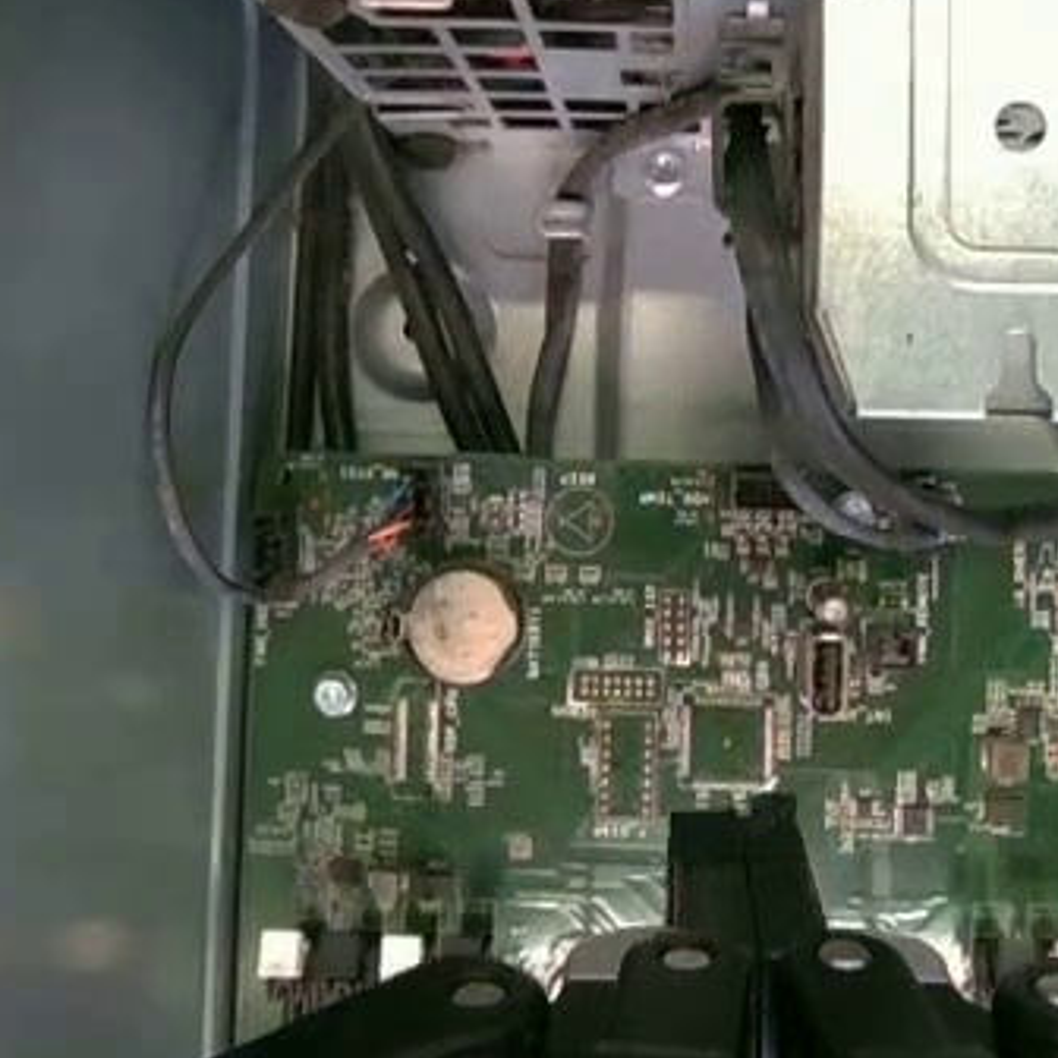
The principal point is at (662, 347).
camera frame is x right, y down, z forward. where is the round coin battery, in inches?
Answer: [-1.4, 1.9, 8.8]
